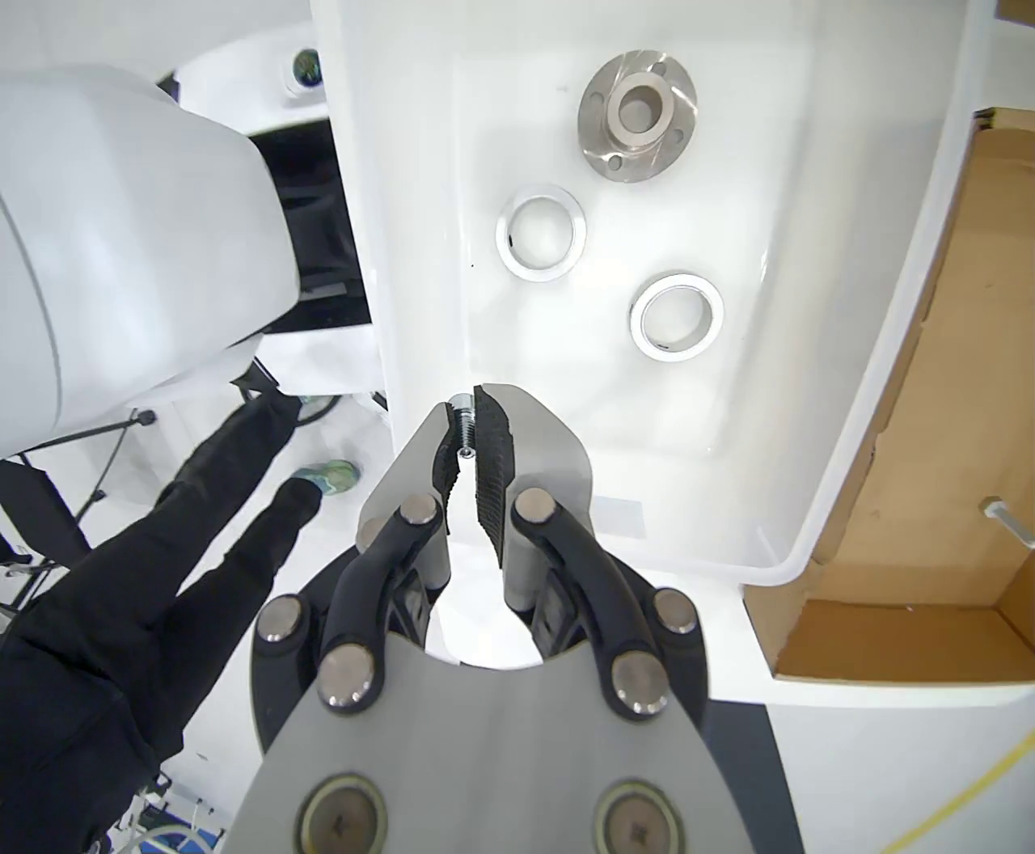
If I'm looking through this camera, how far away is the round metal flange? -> 6.9 in
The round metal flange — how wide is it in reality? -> 2.2 in
